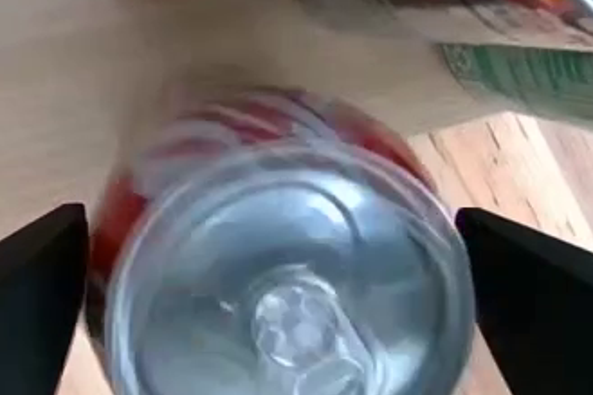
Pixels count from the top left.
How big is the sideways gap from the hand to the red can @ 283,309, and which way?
Left by 0.3 cm
